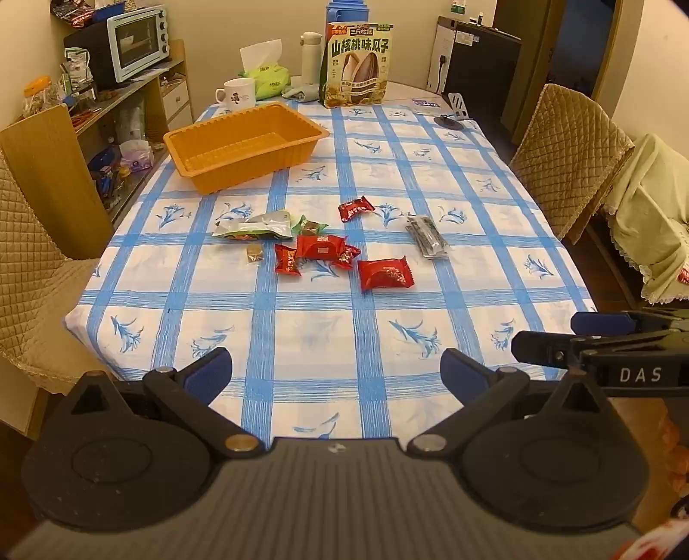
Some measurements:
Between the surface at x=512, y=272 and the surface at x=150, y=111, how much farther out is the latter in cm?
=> 69.3 cm
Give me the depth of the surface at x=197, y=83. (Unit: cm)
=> 135.0 cm
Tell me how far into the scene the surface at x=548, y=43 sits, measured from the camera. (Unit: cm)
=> 177.6 cm
